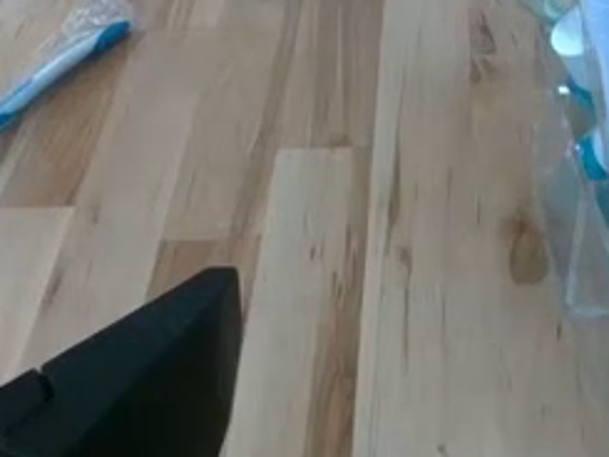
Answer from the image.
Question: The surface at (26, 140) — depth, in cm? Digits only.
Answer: 39.9

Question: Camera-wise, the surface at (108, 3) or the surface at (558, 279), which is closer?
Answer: surface at (558, 279)

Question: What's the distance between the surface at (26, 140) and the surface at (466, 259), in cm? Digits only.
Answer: 22.1

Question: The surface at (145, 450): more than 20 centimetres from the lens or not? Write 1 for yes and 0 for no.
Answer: 0

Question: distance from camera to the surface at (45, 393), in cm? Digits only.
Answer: 7.4

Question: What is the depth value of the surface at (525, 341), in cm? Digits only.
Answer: 29.1

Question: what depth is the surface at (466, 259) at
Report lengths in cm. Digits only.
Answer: 31.6

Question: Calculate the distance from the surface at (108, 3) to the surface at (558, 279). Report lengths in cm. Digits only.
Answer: 29.5

